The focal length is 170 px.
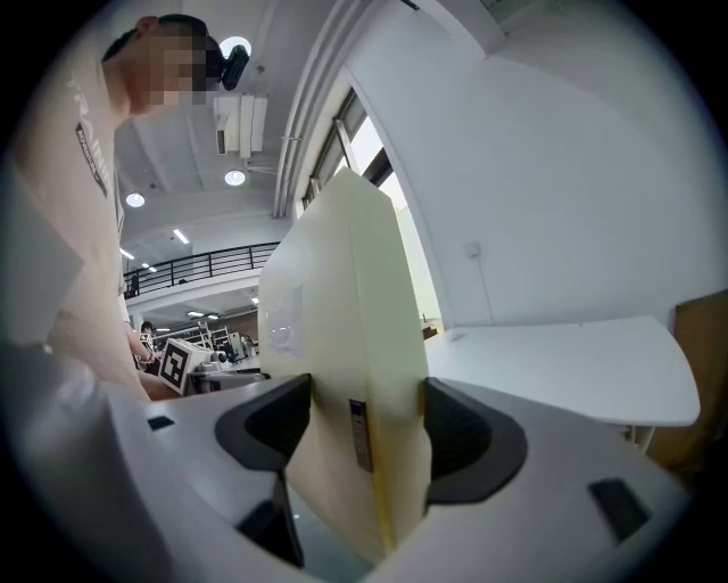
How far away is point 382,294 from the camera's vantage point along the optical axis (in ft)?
0.332

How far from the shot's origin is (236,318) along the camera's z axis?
687.1 cm

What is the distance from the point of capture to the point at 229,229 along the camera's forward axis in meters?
4.181

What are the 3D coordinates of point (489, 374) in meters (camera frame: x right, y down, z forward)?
(0.426, 0.282, 0.483)

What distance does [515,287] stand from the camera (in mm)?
778

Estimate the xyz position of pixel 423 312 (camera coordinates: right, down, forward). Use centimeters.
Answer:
(63.5, 22.3, 182.6)

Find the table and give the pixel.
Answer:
[569,366]

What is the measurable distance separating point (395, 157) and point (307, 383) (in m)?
1.745

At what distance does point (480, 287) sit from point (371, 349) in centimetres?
113.8

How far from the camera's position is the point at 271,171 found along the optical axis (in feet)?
12.513

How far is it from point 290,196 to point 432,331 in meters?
5.259

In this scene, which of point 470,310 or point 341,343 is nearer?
point 341,343

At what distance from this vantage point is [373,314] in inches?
3.74

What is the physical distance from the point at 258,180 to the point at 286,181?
1337mm

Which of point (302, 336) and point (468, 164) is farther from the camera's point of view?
point (468, 164)

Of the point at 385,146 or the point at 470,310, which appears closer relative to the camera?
the point at 470,310

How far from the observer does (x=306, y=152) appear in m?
3.001

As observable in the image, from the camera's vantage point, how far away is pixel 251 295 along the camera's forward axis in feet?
18.609
